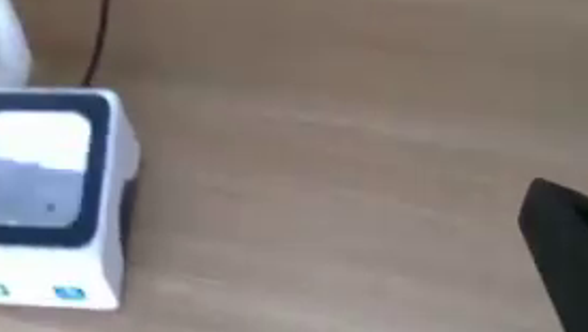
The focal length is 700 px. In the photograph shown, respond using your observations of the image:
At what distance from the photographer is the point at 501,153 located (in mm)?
447

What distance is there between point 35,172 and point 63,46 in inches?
5.61

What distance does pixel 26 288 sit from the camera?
354 millimetres

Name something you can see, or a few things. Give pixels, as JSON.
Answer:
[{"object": "scanner", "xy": [41, 200]}]

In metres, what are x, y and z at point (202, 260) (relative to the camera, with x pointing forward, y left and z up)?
(0.393, 0.053, -0.053)

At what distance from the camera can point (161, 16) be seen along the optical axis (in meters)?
0.486

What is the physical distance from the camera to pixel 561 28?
1.640ft

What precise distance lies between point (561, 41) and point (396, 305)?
0.720ft

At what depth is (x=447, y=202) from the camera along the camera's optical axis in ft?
1.398

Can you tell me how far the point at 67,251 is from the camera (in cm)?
33.2

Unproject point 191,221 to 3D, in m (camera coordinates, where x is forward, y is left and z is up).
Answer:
(0.405, 0.060, -0.032)

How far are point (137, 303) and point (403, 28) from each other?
10.04 inches

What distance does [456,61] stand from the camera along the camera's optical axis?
1.579 ft

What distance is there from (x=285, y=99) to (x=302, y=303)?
0.451 ft

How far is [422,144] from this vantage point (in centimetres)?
44.5

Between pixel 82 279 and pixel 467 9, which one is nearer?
pixel 82 279
